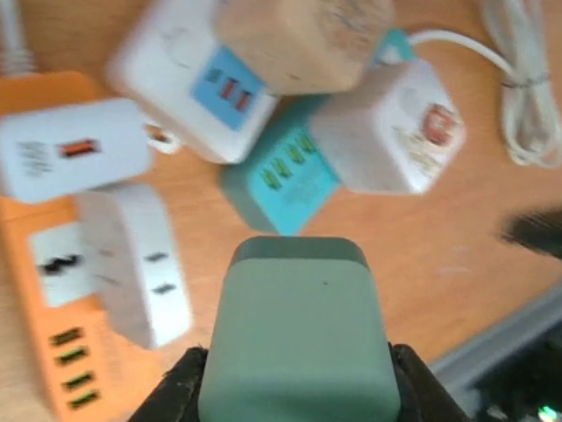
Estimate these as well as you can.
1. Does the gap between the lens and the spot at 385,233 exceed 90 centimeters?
nope
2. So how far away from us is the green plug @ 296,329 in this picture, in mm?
approximately 75 millimeters
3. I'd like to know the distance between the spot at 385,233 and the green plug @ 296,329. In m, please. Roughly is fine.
approximately 0.34 meters
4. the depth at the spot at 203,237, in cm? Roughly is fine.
approximately 31 centimeters
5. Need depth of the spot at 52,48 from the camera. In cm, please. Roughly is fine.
approximately 25 centimeters
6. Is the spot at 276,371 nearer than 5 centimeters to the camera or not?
nope
